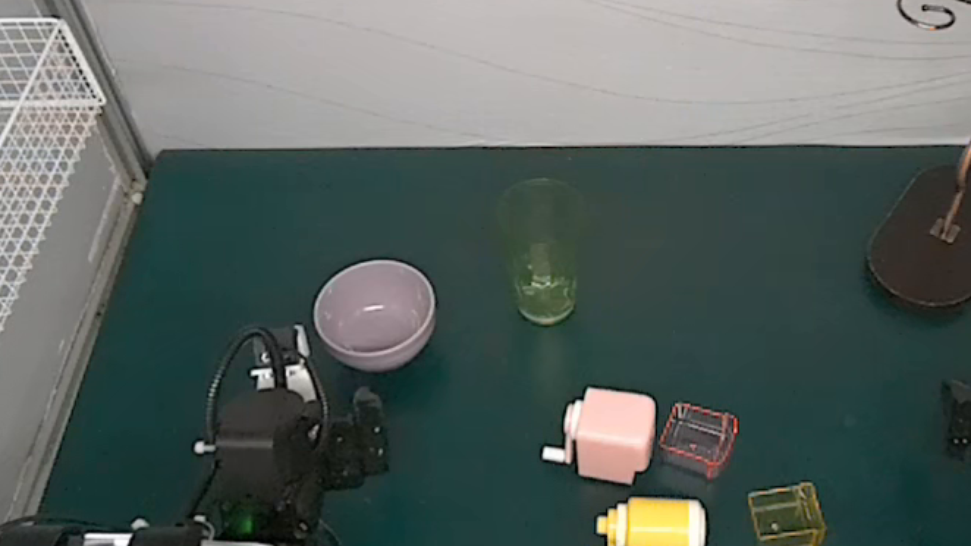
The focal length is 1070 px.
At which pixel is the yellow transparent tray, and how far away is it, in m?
(795, 512), 0.966 m
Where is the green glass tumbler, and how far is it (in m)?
(544, 251), 1.015 m
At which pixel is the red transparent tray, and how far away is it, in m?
(703, 446), 0.995 m
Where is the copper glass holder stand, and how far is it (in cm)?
(949, 231), 114.4 cm
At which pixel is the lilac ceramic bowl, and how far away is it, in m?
(377, 313), 1.047 m
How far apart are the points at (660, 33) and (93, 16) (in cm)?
59.9
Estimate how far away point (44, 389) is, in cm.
109.0
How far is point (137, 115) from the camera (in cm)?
122.5
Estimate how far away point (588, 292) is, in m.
1.103
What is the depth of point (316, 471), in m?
0.830
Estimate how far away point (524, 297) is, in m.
1.064
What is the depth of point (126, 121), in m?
1.214
